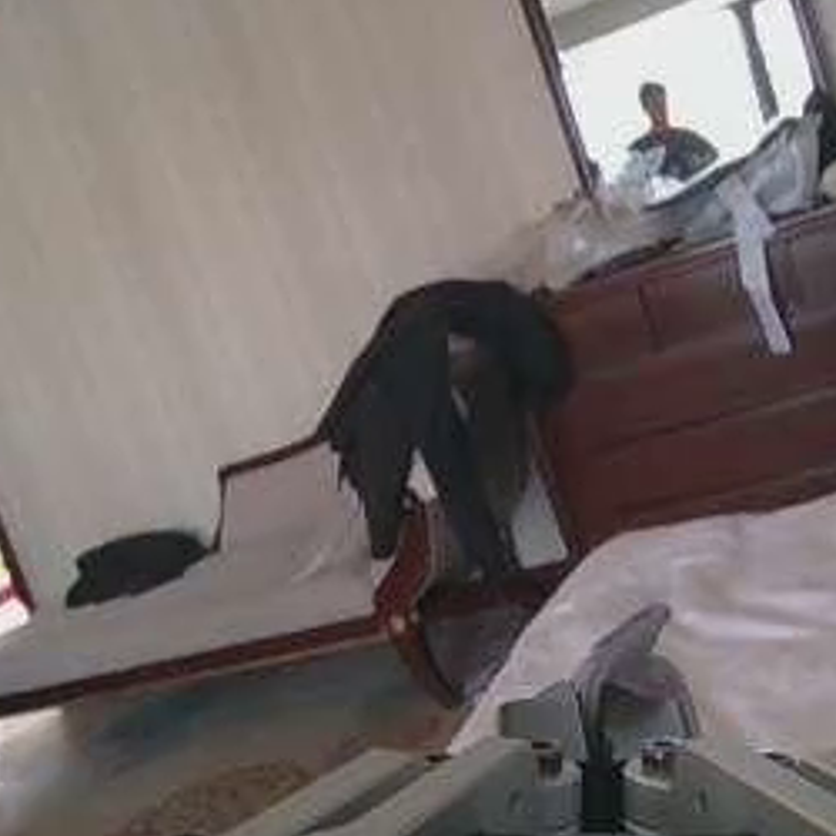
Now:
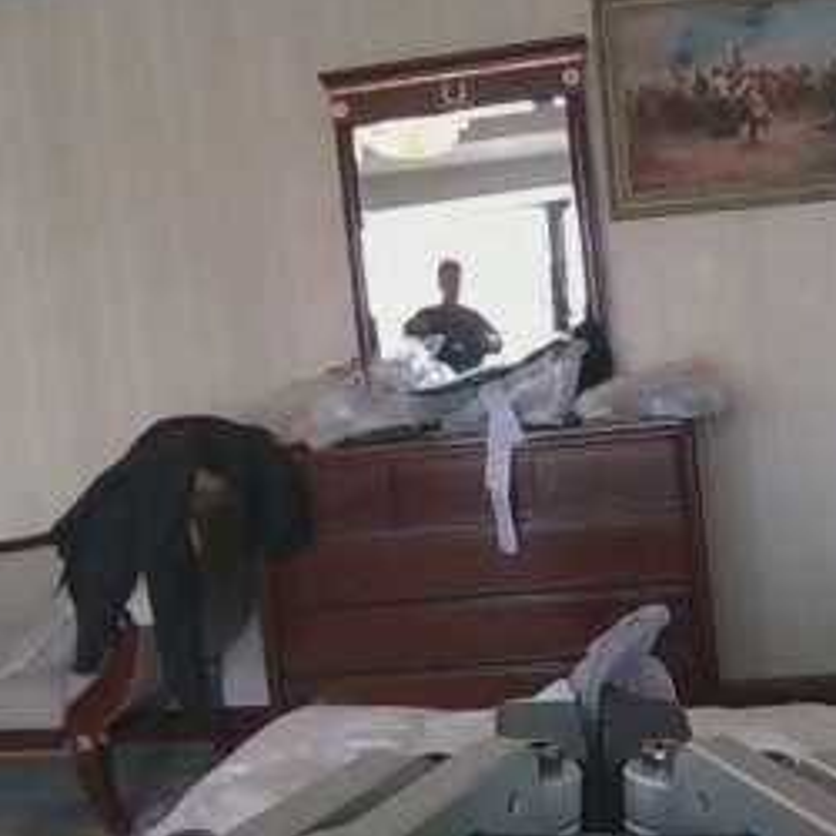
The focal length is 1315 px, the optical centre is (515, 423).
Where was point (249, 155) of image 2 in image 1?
[424, 8]
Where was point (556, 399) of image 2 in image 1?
[800, 181]
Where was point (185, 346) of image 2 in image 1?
[406, 219]
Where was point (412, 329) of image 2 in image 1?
[631, 146]
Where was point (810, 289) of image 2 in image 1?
out of view
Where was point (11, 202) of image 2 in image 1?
[207, 117]
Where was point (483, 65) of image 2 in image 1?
out of view
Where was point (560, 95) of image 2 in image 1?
out of view
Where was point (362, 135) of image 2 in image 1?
out of view
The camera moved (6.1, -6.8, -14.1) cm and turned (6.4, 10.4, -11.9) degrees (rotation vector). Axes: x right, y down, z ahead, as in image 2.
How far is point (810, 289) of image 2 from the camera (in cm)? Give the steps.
In image 1: out of view, so can't triangulate
Depth ≈ 359.0 cm
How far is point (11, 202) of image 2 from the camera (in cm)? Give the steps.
In image 1: (207, 117)
Lens distortion: small
Corrected for the turn = (207, 117) rotated by (-6.4, -10.4, 11.9) degrees = (12, 171)
Parallax in y = 171 - 202 = -31 px
Pixels from centre = 171 - 423 = -252 px
Depth = (focal length · move down - pixels from centre · move ahead) / parallax = (1315 · (-6.8) - (-252) · (-14.1)) / (-31) = (-8942 - 3553.2) / (-31) = -12495.2 / (-31) = 403.1 cm
